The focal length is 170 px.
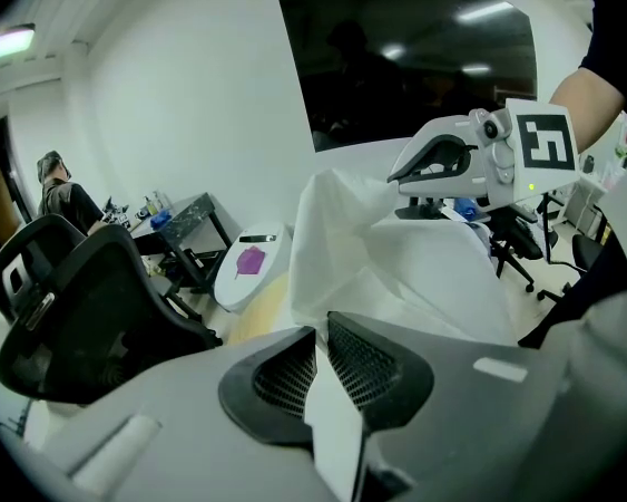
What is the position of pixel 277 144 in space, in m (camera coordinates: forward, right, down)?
(0.881, -0.220, -0.634)

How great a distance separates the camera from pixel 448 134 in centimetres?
11.5

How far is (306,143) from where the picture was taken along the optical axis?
0.872 meters

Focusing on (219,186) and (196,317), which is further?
(219,186)

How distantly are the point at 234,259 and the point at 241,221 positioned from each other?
39.1cm

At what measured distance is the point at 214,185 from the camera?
3.519 ft

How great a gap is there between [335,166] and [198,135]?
936 mm

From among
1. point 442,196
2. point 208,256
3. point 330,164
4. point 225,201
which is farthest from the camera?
point 208,256

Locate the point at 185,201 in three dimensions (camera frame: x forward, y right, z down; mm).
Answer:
(1161, -1060, -384)

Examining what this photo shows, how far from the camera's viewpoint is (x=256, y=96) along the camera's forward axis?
0.693 metres

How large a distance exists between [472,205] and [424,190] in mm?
837

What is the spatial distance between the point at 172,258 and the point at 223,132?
53.94 inches

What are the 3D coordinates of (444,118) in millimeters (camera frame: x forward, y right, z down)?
(113, 136, -133)

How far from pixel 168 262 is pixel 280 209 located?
1.330 m

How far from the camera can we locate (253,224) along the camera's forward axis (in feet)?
4.208

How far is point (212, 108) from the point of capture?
72.5 centimetres

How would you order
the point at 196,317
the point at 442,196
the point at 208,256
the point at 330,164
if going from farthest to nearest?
the point at 208,256 → the point at 330,164 → the point at 196,317 → the point at 442,196

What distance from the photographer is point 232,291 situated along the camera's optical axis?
85.7 centimetres

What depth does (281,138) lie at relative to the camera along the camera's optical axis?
85.9cm

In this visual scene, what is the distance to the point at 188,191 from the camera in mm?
1101

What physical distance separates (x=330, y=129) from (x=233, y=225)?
1.113m

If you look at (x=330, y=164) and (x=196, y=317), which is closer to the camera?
(x=196, y=317)

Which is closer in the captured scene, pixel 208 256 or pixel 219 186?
pixel 219 186
